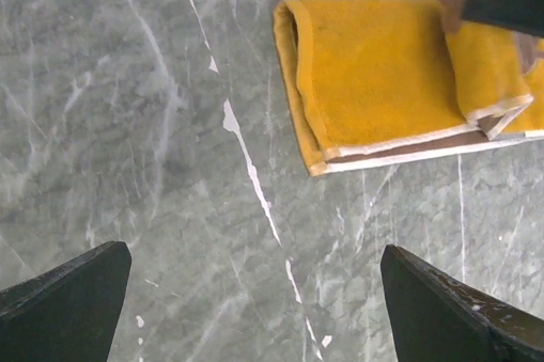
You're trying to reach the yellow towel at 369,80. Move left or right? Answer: right
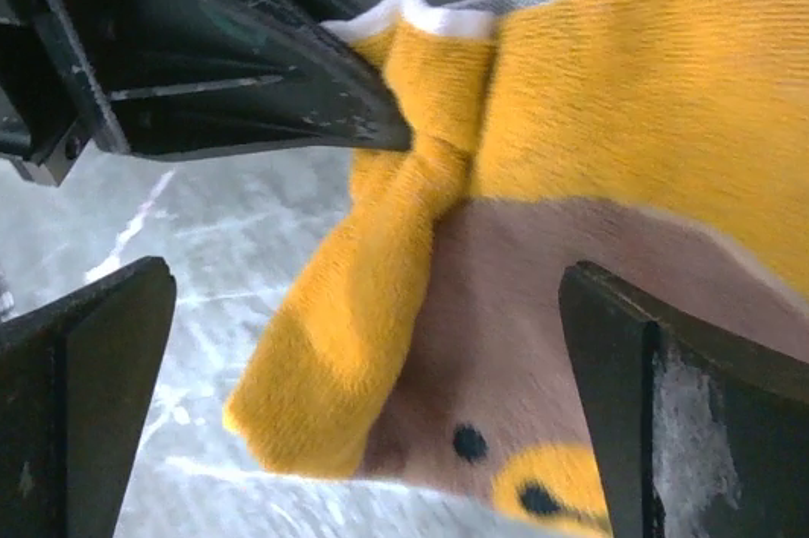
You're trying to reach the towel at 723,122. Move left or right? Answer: right
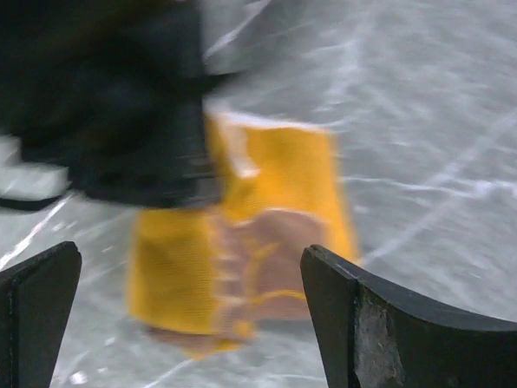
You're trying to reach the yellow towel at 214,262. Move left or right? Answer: right
